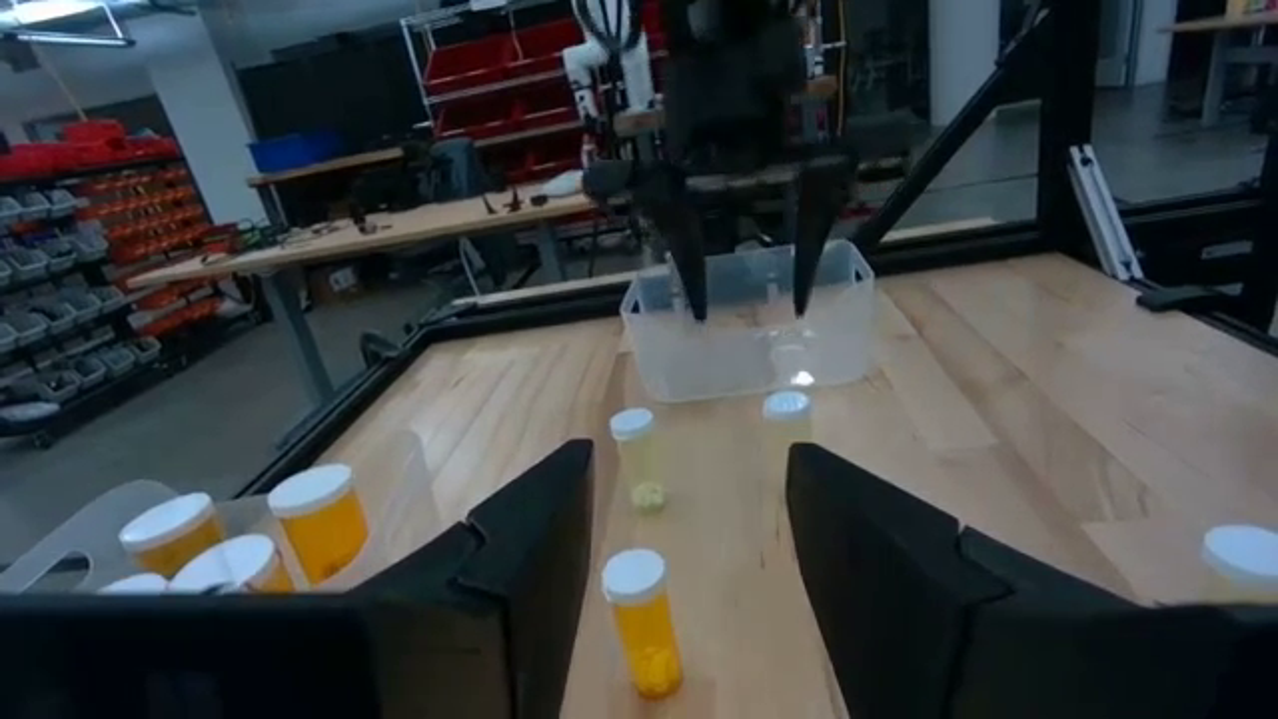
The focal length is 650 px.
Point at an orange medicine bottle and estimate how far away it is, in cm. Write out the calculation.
Pixel: (636, 598)
Edge pixels: (617, 628), (669, 620)
Span in pixels = sqrt((669 - 617)^2 + (628 - 620)^2) = 53 px
Actual span: about 2.2 cm
Depth = focal length * actual span / span in pixels = 650 * 2.2 / 53 = 27.0 cm
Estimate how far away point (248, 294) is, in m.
4.72
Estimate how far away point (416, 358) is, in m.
0.75
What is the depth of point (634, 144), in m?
2.38
